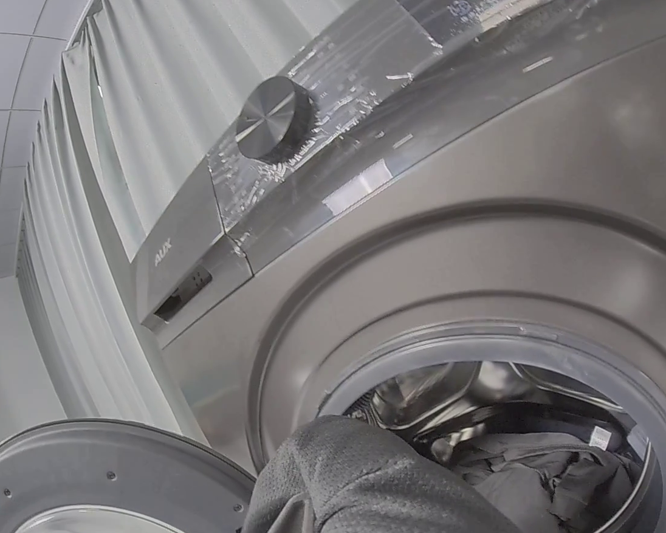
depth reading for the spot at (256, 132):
20.8 centimetres
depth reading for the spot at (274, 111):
19.9 centimetres
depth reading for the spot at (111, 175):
122.5 centimetres
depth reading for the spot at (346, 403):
22.4 centimetres
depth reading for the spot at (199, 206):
26.8 centimetres
